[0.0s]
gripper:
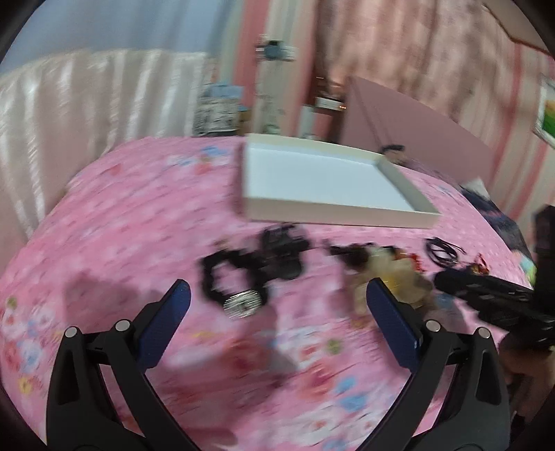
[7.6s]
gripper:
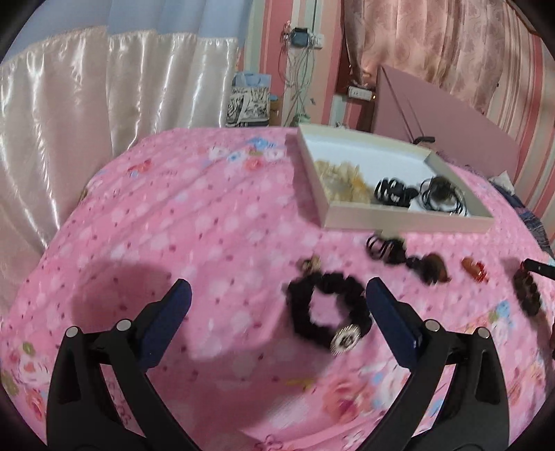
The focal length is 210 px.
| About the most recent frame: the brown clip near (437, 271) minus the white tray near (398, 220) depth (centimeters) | -3.8 |
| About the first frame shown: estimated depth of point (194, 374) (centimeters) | 11.6 |
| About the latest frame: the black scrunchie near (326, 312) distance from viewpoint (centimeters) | 14.8 |
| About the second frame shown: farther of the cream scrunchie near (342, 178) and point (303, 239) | cream scrunchie near (342, 178) |
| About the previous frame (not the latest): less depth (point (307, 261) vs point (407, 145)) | point (307, 261) |
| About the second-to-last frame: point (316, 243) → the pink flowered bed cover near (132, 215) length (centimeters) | 22.9 |
